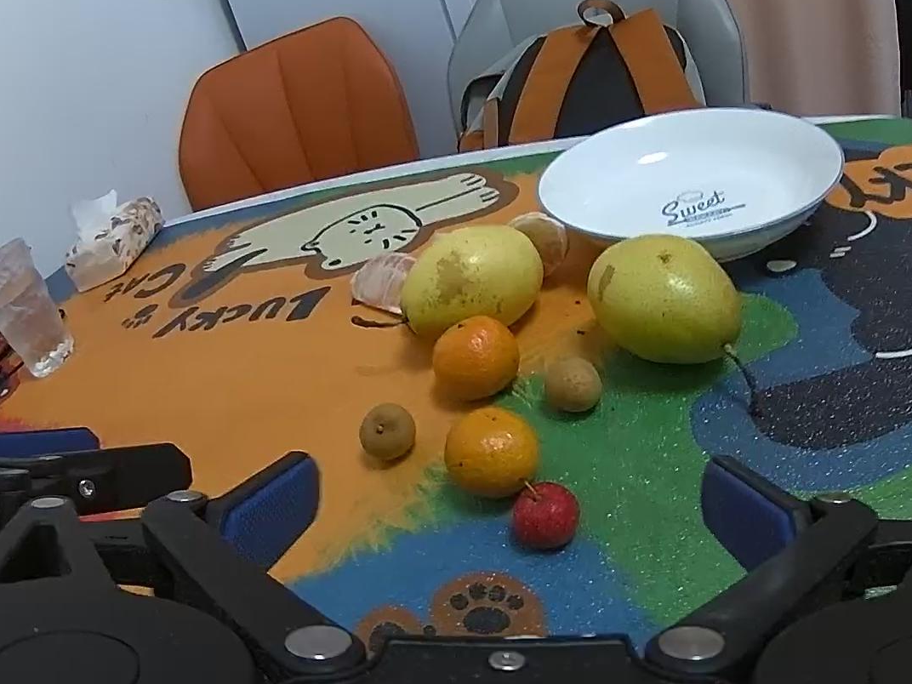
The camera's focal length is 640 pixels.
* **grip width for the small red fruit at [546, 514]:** 0.03m
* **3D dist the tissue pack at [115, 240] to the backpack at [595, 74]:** 0.66m
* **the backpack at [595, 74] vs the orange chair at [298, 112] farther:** The orange chair
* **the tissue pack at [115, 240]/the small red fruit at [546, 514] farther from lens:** The tissue pack
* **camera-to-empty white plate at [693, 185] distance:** 0.45m
